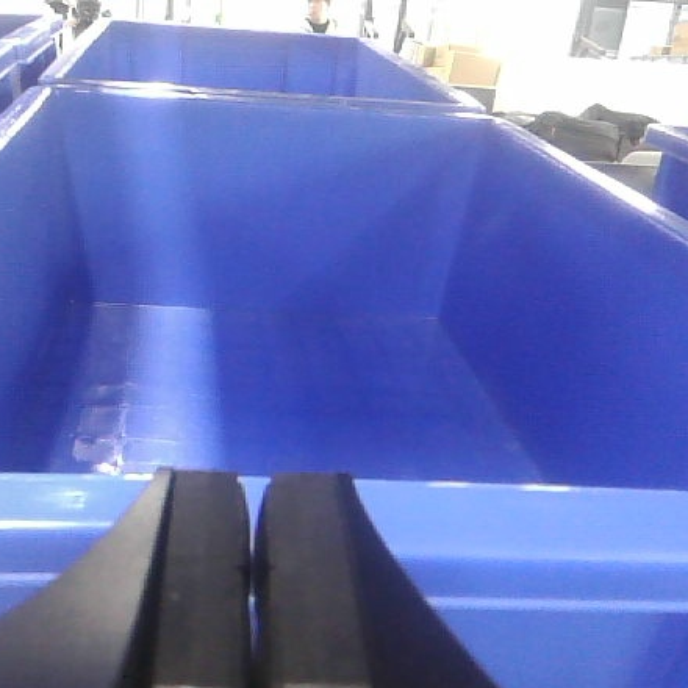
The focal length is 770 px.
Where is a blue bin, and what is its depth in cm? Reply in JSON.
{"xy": [116, 50], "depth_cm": 97.6}
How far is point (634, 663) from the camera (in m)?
0.18
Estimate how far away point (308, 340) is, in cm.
59.4
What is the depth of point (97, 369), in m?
0.53
